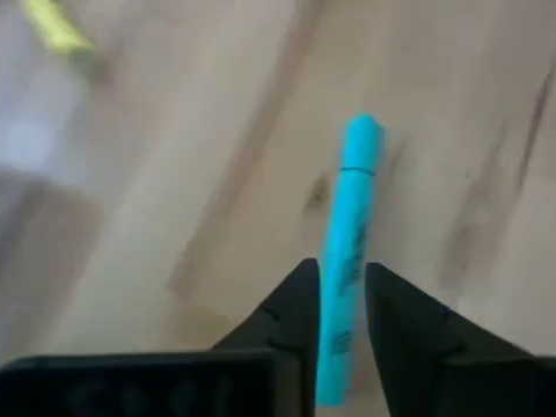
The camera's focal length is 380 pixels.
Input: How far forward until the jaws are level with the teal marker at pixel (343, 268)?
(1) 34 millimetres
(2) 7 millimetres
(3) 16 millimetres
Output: 1
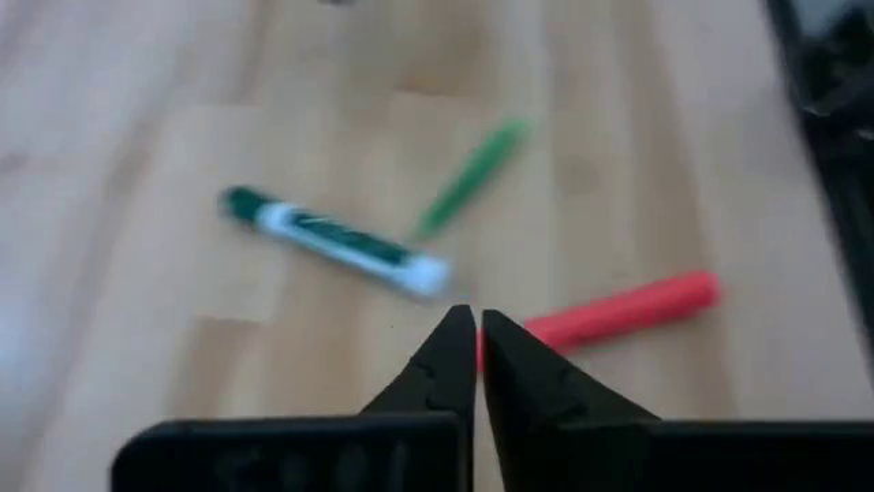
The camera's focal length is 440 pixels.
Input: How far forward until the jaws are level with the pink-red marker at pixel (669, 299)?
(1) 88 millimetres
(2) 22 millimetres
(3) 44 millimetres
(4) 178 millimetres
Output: 1
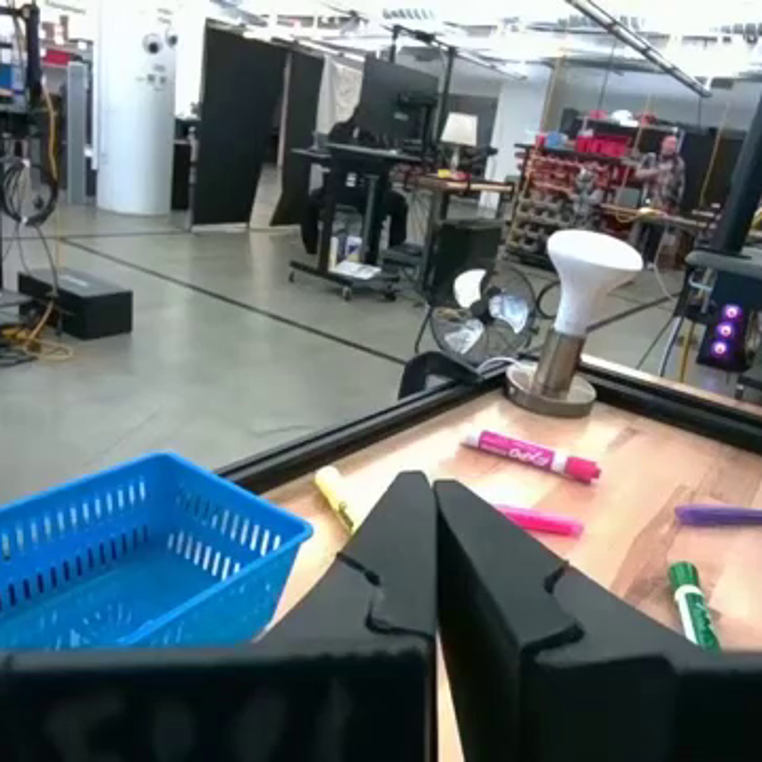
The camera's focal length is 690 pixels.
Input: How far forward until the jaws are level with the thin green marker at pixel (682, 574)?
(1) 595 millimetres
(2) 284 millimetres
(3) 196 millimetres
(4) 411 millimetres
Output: 3
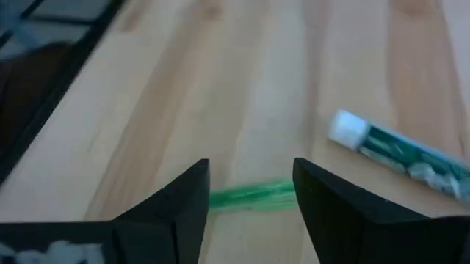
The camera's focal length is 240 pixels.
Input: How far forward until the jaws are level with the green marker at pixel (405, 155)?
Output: 12 millimetres
